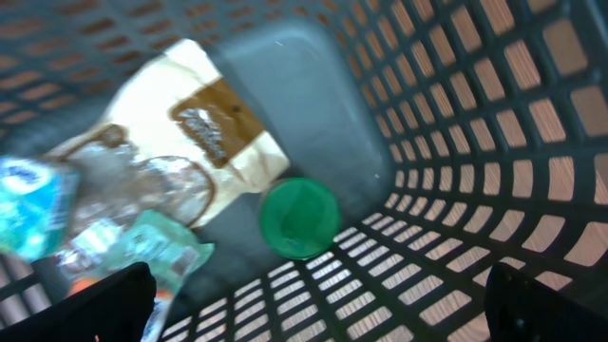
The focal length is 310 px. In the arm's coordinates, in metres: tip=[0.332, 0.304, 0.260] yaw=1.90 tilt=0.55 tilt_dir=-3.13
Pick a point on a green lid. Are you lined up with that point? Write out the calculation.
Green lid: at (300, 221)
Spot straight below the gripper: (267, 225)
Offset right in the picture ≈ 0.027 m
Offset up in the picture ≈ 0.004 m
Picture right, in the arm's axes = (cos(yaw), sin(yaw)) = (cos(1.90), sin(1.90)) = (-0.323, 0.946)
Picture up, in the arm's axes = (-sin(yaw), cos(yaw)) = (-0.946, -0.323)
Move = offset right * picture right + offset up * picture up = 0.027 * (-0.323, 0.946) + 0.004 * (-0.946, -0.323) = (-0.013, 0.024) m
Target = tip + move = (0.332, 0.304) + (-0.013, 0.024) = (0.319, 0.328) m
Length of the move = sqrt((-0.013)^2 + 0.024^2) = 0.027 m
Lined up (within 0.02 m)? 0.027 >= 0.02, so no
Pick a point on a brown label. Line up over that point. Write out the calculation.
Brown label: at (212, 115)
Spot straight below the gripper: (267, 225)
Offset right in the picture ≈ -0.050 m
Offset up in the picture ≈ 0.099 m
Picture right, in the arm's axes = (cos(yaw), sin(yaw)) = (cos(1.90), sin(1.90)) = (-0.323, 0.946)
Picture up, in the arm's axes = (-sin(yaw), cos(yaw)) = (-0.946, -0.323)
Move = offset right * picture right + offset up * picture up = -0.050 * (-0.323, 0.946) + 0.099 * (-0.946, -0.323) = (-0.078, -0.079) m
Target = tip + move = (0.332, 0.304) + (-0.078, -0.079) = (0.254, 0.225) m
Length of the move = sqrt((-0.078)^2 + (-0.079)^2) = 0.111 m
Lined up to begin with (within 0.02 m)? 0.111 >= 0.02, so no
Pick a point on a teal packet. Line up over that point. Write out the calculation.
Teal packet: at (39, 183)
Spot straight below the gripper: (267, 225)
Offset right in the picture ≈ -0.179 m
Offset up in the picture ≈ 0.033 m
Picture right, in the arm's axes = (cos(yaw), sin(yaw)) = (cos(1.90), sin(1.90)) = (-0.323, 0.946)
Picture up, in the arm's axes = (-sin(yaw), cos(yaw)) = (-0.946, -0.323)
Move = offset right * picture right + offset up * picture up = -0.179 * (-0.323, 0.946) + 0.033 * (-0.946, -0.323) = (0.027, -0.180) m
Target = tip + move = (0.332, 0.304) + (0.027, -0.180) = (0.359, 0.124) m
Length of the move = sqrt(0.027^2 + (-0.180)^2) = 0.182 m
Lined up to begin with (within 0.02 m)? 0.182 >= 0.02, so no
